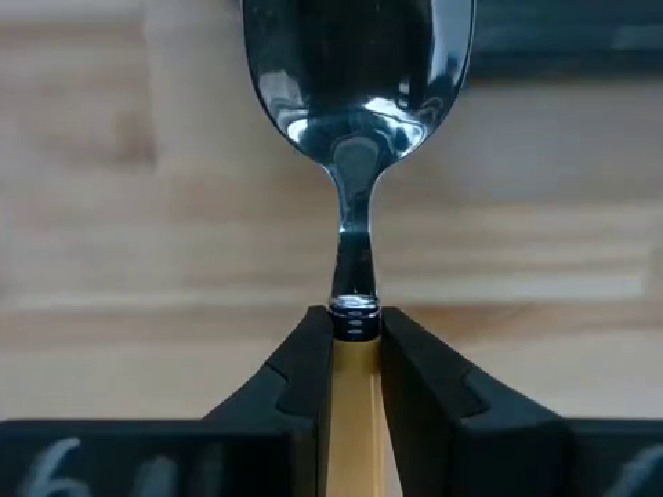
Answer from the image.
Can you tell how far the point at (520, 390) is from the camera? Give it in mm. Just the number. 153
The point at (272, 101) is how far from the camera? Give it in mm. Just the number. 91
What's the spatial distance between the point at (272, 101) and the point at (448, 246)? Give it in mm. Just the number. 74
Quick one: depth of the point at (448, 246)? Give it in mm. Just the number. 139
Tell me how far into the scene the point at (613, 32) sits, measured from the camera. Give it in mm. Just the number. 124
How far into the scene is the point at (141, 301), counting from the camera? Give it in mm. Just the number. 138
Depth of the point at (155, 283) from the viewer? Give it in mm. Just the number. 137
